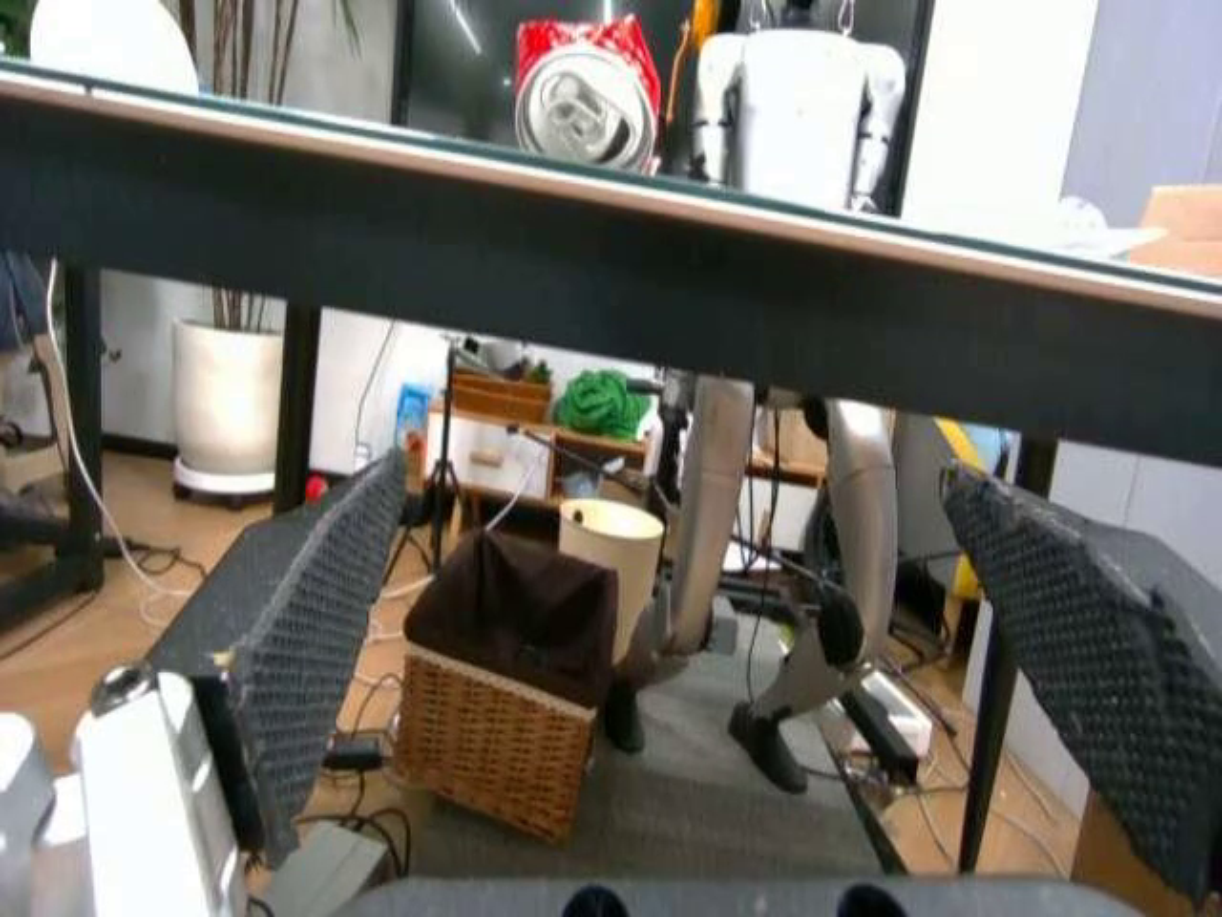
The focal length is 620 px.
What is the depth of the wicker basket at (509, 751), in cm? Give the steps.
True size ≈ 29.2 cm
Edge pixels: (402, 712), (581, 778)
Size in the image = √((581 - 402)² + (778 - 712)²) = 191 px
Distance from the camera = focal length · true size / size in the image = 620 · 29.2 / 191 = 94.8 cm
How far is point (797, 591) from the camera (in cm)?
207.4
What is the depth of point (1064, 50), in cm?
236.4
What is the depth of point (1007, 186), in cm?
241.6
